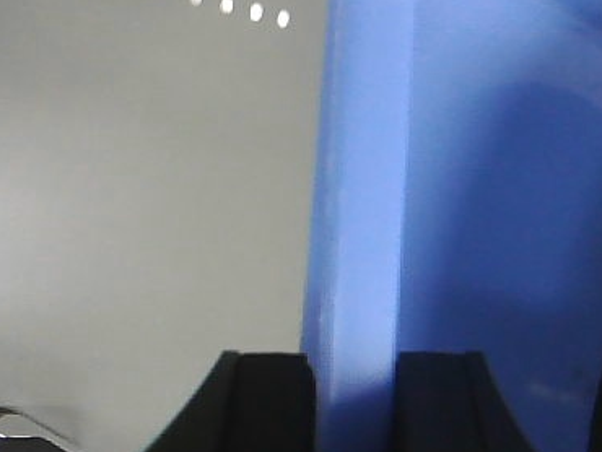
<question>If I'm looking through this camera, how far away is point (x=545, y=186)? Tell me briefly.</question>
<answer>219 mm.</answer>
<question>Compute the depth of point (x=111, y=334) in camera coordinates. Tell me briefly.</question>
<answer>1054 mm from the camera.</answer>
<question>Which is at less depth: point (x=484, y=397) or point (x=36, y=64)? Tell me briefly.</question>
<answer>Point (x=484, y=397) is nearer.</answer>
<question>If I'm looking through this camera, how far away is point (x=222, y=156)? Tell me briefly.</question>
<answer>About 1186 mm from the camera.</answer>
